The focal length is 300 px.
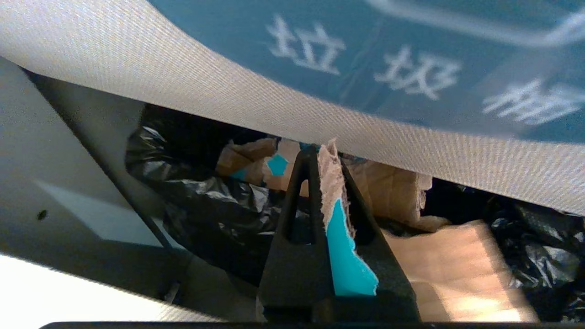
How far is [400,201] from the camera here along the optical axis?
9.14 inches

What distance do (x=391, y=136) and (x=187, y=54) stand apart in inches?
3.46

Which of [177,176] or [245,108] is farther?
[177,176]

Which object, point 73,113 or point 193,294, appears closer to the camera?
point 73,113

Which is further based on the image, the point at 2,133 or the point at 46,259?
the point at 46,259

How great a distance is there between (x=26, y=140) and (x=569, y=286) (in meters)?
0.40

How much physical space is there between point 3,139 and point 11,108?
0.072ft

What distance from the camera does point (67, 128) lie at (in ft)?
0.82

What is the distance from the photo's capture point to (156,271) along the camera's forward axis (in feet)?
1.63

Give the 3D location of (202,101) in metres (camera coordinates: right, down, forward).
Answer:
(-0.045, -0.033, 0.146)

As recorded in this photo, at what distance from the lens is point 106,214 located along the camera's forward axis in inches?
13.02

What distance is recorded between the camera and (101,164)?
0.30 metres

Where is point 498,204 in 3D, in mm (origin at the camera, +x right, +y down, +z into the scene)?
(160, 27, 228)

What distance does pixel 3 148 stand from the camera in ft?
0.67

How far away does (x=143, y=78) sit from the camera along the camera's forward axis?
143 mm

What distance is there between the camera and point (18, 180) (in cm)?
22.0

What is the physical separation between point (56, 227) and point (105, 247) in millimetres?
87

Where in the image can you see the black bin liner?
(205,200)
